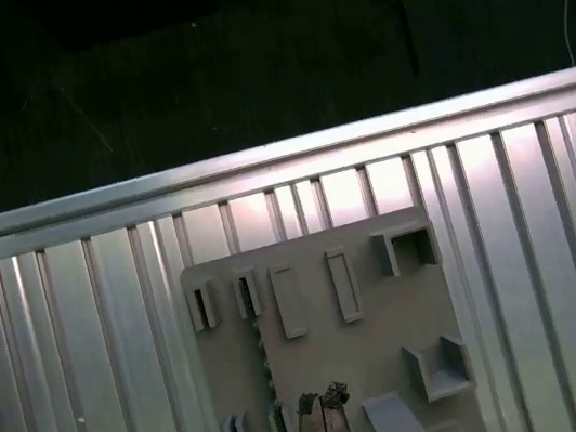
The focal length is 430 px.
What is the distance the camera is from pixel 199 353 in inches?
13.61

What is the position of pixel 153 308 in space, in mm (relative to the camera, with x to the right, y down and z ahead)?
(-112, 76, 353)

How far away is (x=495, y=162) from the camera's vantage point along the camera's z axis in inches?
14.33

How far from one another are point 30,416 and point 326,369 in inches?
9.70

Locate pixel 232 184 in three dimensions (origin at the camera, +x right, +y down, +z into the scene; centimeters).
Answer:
(-4.7, -2.6, 36.2)

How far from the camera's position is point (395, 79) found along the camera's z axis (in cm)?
120.4

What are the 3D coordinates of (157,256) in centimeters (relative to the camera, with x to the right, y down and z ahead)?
(-10.9, 3.3, 35.7)

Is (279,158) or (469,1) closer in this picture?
(279,158)

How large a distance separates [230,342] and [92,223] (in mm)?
152

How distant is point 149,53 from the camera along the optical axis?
120.9 centimetres

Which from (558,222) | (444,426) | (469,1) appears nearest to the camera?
(444,426)

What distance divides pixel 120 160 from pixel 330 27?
69.3cm

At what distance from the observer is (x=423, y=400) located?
0.34 m

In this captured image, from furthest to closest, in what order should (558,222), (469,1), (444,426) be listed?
1. (469,1)
2. (558,222)
3. (444,426)

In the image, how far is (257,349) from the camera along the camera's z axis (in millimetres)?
345

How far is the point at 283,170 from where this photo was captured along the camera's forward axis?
364 millimetres

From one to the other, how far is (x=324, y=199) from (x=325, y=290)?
0.08m

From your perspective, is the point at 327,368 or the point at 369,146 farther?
the point at 369,146

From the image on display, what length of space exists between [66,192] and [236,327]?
1.01 metres

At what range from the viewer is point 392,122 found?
365 mm

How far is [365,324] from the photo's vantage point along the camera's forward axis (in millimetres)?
347

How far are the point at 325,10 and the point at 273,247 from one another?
1070 millimetres
